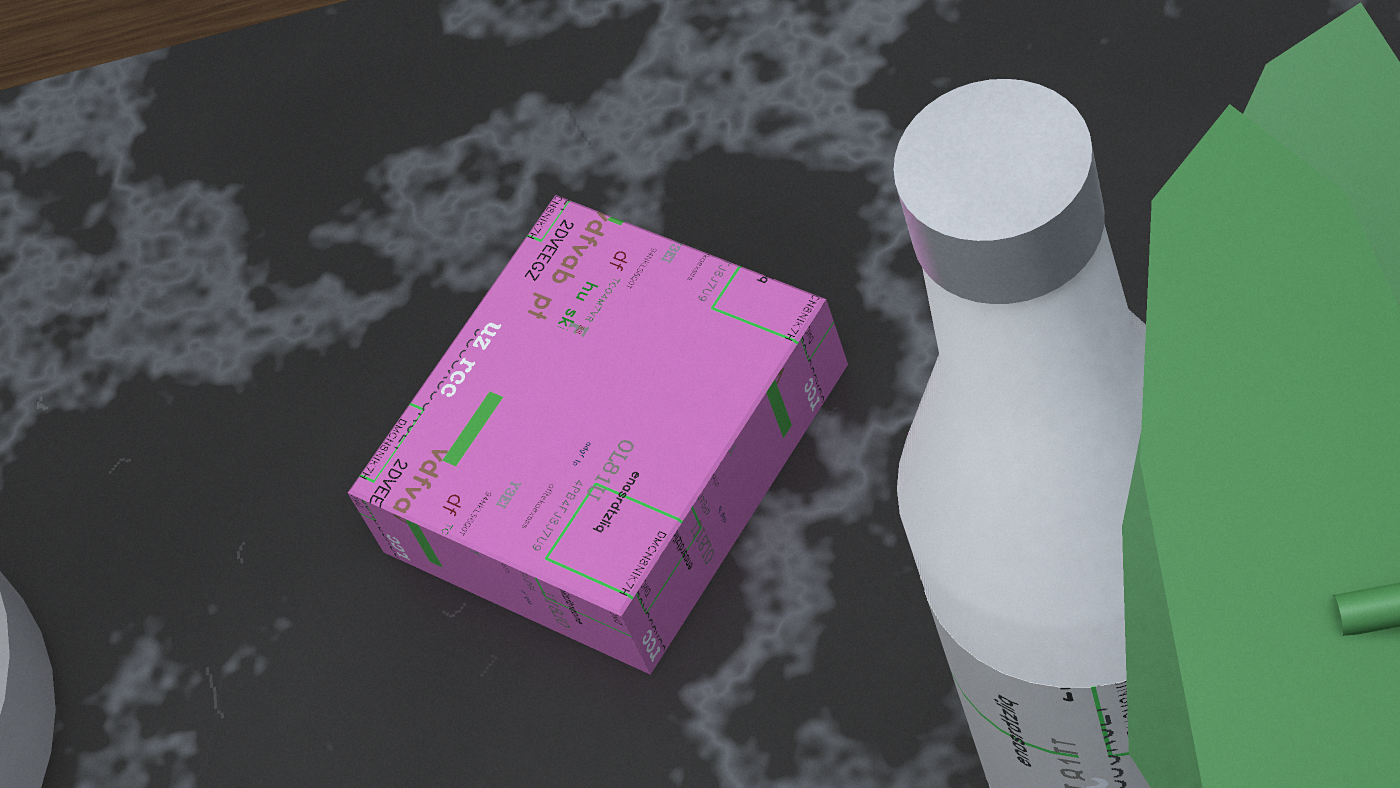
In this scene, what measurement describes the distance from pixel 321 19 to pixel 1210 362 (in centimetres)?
56.5

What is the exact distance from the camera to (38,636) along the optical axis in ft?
2.446

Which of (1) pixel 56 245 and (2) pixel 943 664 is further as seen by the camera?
(1) pixel 56 245

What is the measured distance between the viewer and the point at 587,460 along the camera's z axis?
71.3 centimetres

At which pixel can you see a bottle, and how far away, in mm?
(1023, 431), 516 mm

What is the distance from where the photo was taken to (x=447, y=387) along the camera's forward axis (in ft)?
2.400

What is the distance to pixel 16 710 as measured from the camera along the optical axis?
28.18 inches

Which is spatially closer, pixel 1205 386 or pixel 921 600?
pixel 1205 386

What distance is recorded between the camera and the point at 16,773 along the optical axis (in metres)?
0.716

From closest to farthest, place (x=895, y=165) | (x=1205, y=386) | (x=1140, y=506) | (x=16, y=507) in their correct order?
(x=1205, y=386) → (x=1140, y=506) → (x=895, y=165) → (x=16, y=507)

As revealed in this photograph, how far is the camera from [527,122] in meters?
0.807

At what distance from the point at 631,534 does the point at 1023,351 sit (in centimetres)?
21.5

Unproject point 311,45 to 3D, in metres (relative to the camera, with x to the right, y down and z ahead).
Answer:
(-0.101, -0.091, 0.836)

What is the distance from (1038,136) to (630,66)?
338mm

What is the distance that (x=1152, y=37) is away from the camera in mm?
778

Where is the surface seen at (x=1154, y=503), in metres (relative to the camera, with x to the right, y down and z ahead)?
(0.042, 0.010, 0.297)

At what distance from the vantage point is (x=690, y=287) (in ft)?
2.401

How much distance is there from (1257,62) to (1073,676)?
0.255 m
